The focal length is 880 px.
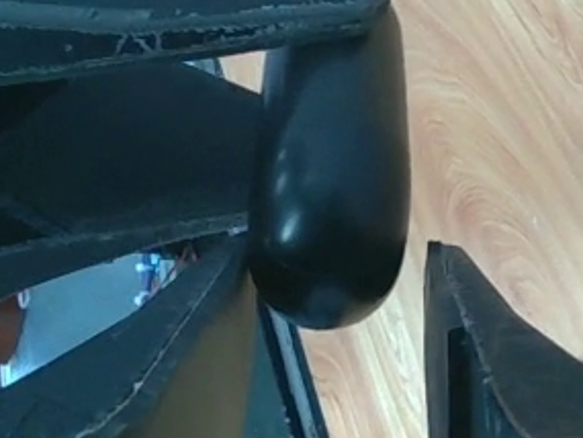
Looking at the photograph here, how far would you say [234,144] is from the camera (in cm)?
17.7

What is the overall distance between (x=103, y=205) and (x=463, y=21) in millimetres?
321

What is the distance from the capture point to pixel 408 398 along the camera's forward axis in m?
0.464

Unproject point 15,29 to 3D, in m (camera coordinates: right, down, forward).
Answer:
(-0.039, -0.027, 0.126)

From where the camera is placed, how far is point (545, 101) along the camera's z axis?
395mm

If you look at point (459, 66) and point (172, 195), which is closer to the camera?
point (172, 195)

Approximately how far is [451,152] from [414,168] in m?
0.029

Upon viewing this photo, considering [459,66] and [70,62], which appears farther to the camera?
[459,66]

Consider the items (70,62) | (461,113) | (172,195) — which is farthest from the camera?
(461,113)

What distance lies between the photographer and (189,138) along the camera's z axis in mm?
179

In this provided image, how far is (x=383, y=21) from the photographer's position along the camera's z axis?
0.139 meters

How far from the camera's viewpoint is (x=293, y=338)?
22.53 inches

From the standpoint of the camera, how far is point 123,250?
0.171 metres

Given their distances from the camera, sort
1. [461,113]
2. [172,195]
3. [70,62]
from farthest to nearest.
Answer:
[461,113] → [172,195] → [70,62]

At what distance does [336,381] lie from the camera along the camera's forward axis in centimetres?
52.2

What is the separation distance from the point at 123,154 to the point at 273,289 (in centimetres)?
6.1

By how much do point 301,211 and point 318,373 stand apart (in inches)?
16.83

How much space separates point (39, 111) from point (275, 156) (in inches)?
3.04

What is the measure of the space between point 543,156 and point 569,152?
0.016 m

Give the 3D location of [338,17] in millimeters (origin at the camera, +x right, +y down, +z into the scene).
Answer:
(7, -30, 131)

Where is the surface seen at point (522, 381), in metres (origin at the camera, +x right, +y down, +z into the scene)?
(0.022, 0.015, 0.083)

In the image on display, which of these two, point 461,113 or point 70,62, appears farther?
point 461,113

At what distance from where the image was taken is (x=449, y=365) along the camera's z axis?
0.091m
